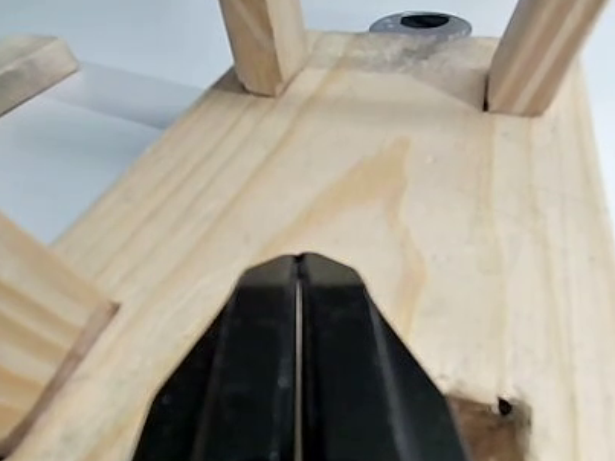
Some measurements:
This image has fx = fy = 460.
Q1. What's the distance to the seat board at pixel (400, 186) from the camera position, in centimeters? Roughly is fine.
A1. 14 cm

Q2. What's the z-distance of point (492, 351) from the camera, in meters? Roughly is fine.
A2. 0.10 m

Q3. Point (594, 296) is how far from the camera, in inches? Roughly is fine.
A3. 4 in

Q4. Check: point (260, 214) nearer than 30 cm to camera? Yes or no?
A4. yes

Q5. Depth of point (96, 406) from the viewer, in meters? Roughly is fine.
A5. 0.09 m

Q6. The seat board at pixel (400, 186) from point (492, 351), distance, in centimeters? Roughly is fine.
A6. 6 cm

